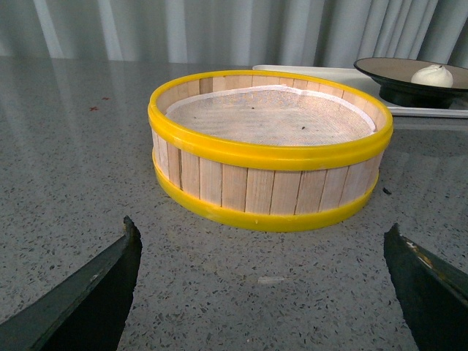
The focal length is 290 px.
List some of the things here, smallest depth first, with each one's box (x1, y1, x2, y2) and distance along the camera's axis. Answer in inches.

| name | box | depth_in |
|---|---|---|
| round wooden yellow container | [148, 70, 393, 232] | 7.7 |
| white garlic bulb | [411, 64, 453, 88] | 16.7 |

